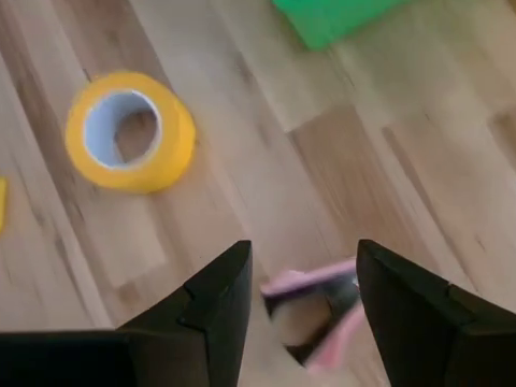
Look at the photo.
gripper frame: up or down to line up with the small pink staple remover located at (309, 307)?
down
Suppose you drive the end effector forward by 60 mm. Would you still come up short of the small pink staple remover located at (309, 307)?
no
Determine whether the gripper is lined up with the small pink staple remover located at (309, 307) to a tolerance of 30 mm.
no
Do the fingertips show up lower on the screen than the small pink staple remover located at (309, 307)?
no
